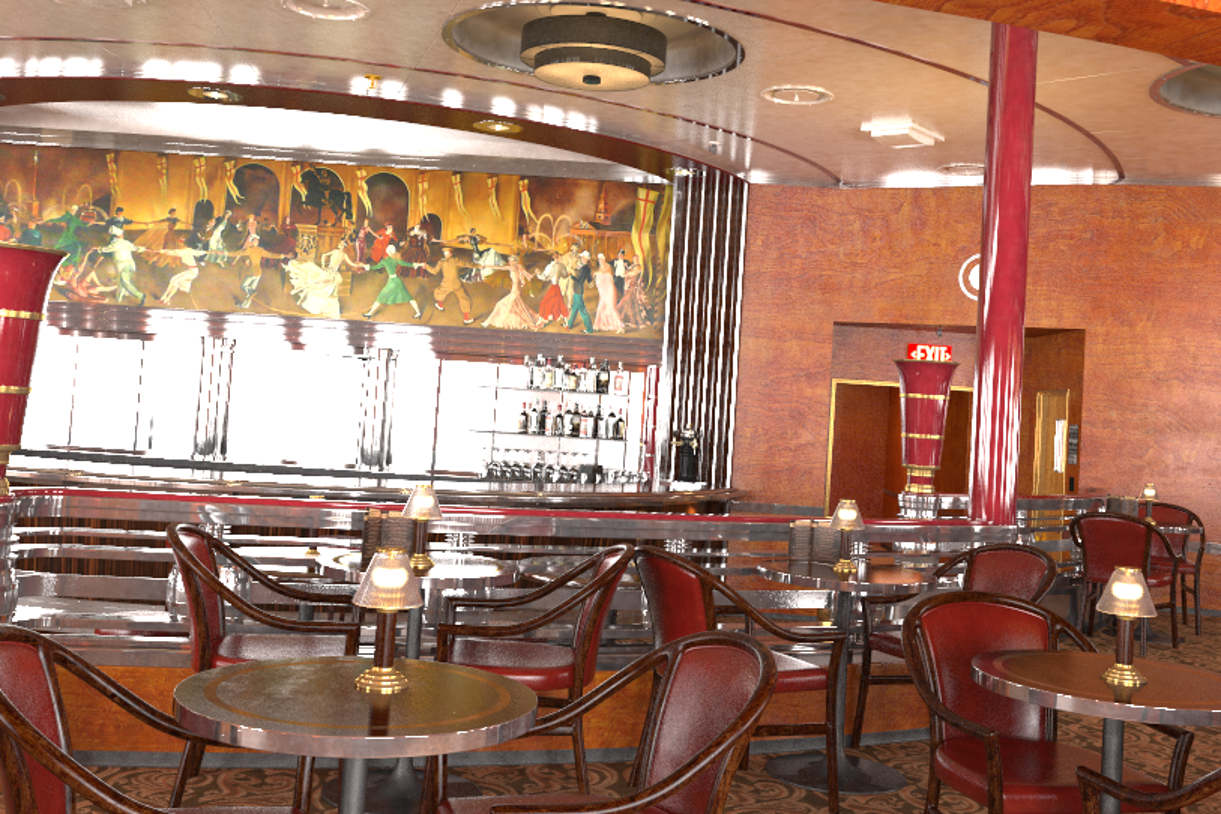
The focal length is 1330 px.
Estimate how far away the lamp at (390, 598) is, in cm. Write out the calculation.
Edges: (387, 548), (387, 695)
Real span ≈ 27.3 cm
Span in pixels = 695 - 548 = 147 px
Distance = focal length × real span / span in pixels = 1330 × 27.3 / 147 = 247.0 cm
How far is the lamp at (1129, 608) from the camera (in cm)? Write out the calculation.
Edges: (1123, 566), (1132, 689)
Real span ≈ 27.9 cm
Span in pixels = √((1132 - 1123)² + (689 - 566)²) = 123 px
Distance = focal length × real span / span in pixels = 1330 × 27.9 / 123 = 301.7 cm
